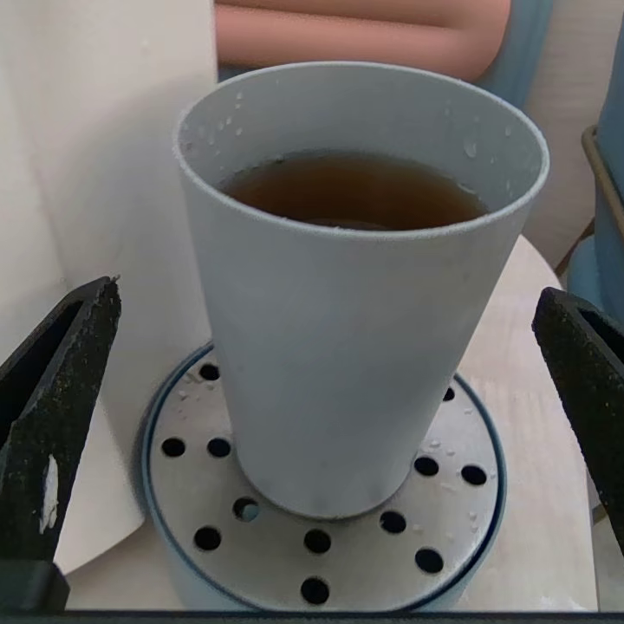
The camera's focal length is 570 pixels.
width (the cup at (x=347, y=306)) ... 7.0 cm
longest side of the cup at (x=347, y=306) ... 10.9 cm
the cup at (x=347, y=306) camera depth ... 10.6 cm
